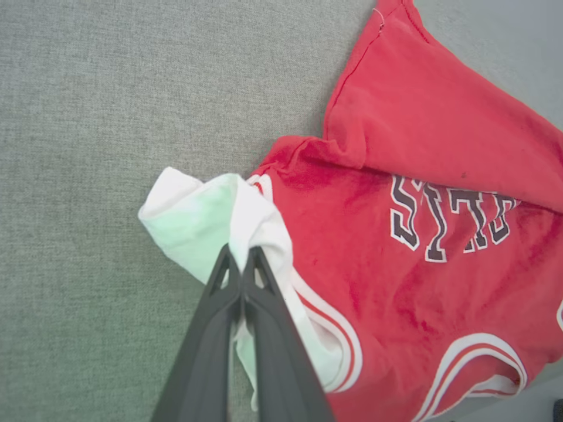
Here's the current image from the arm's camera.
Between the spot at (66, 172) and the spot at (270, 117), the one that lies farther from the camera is the spot at (270, 117).
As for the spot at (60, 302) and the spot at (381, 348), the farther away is the spot at (381, 348).
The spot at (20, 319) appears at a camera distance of 0.109 m.
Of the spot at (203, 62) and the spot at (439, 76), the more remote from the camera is the spot at (439, 76).
